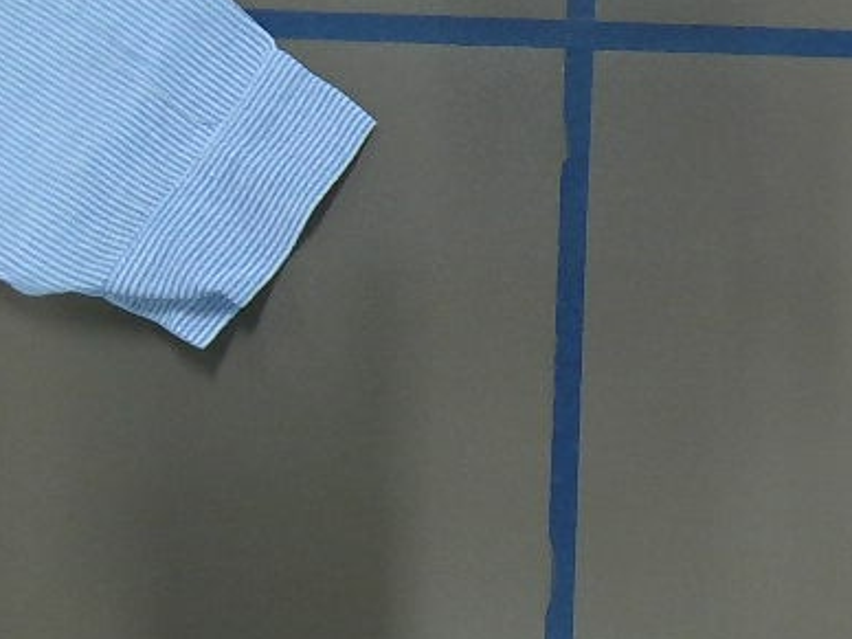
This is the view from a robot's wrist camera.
Q: Wider than 2.2 centimeters? I mean the cuff.
A: Yes
Q: From this vantage point, how far off is the cuff?
A: 35.2 centimeters
Q: length the cuff please
A: 10.2 centimeters
